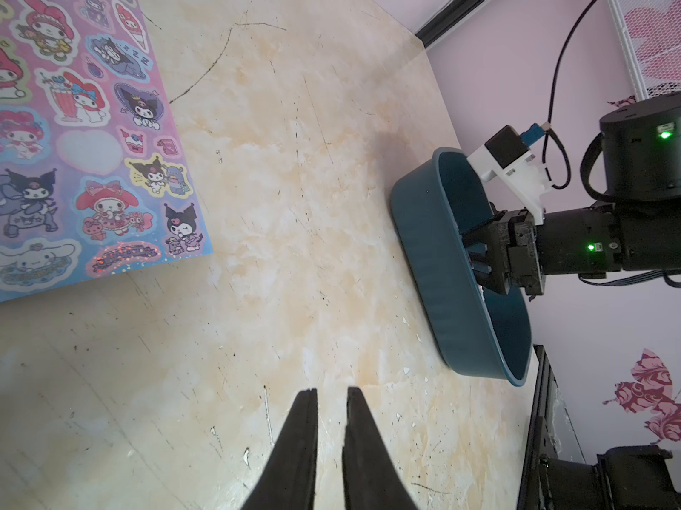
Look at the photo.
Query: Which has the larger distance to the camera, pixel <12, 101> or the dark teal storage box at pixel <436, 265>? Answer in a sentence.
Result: The more distant is the dark teal storage box at pixel <436, 265>.
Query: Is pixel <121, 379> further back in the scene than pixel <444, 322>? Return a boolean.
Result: False
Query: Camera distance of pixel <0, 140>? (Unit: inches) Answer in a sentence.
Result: It's 4.1 in away.
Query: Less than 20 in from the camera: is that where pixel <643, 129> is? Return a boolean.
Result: True
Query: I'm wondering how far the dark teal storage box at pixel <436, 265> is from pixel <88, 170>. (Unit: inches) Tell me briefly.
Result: Straight line: 11.0 in.
